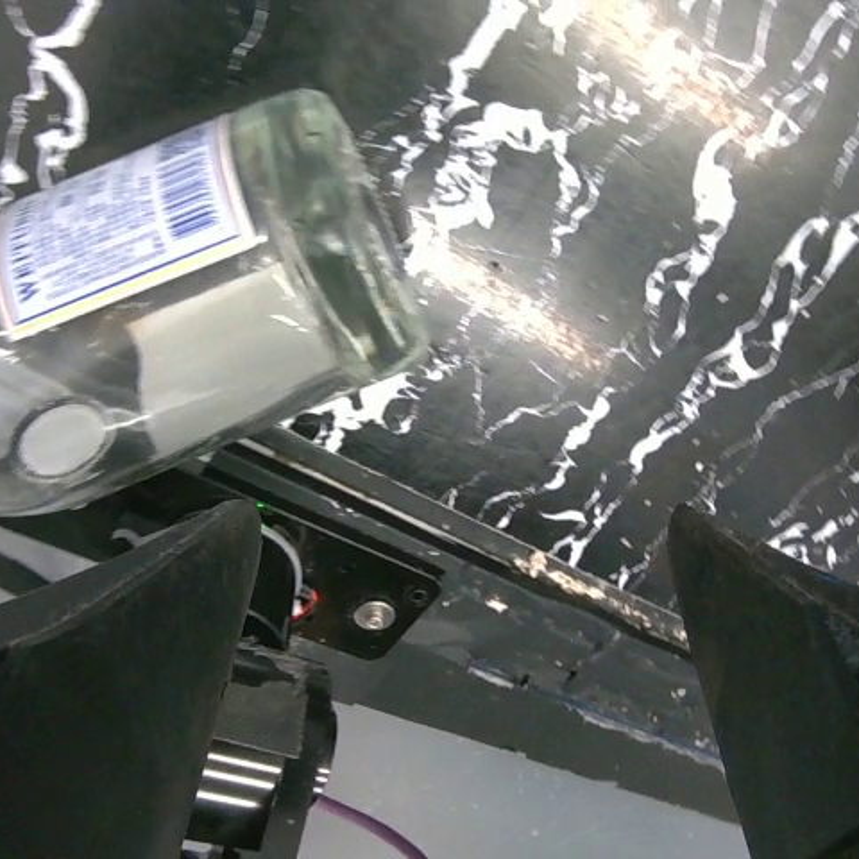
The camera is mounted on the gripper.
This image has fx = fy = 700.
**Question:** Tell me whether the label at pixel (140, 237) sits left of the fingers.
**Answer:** Yep.

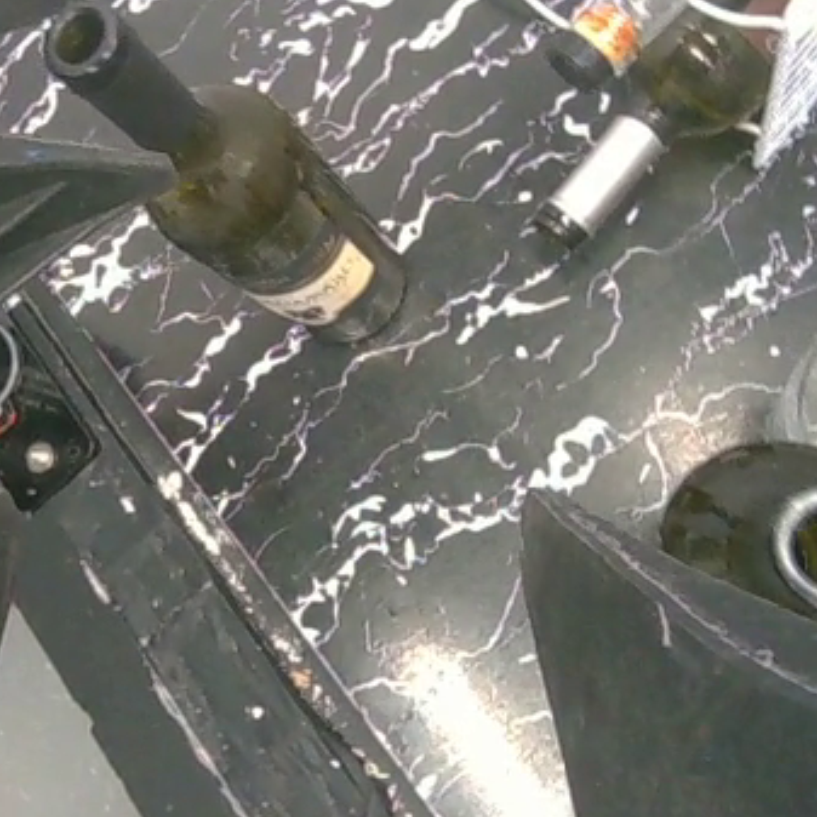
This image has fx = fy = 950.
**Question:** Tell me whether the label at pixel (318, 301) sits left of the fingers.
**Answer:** Nope.

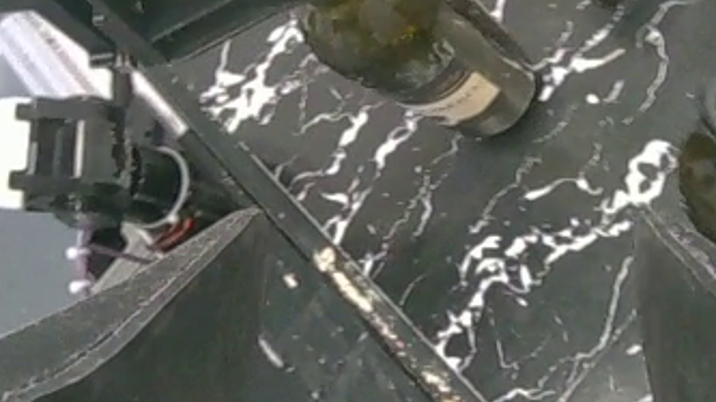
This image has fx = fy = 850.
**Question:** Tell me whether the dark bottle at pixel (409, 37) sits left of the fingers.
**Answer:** Yep.

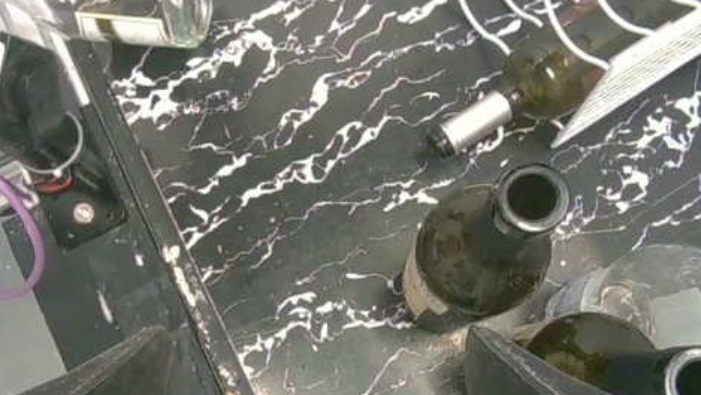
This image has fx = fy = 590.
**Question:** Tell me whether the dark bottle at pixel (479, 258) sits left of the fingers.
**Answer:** Nope.

